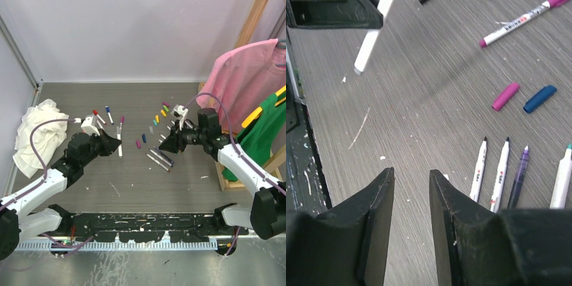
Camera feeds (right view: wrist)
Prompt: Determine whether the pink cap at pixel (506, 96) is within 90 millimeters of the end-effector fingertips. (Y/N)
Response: N.

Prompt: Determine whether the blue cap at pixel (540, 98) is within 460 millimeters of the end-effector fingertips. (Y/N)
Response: Y.

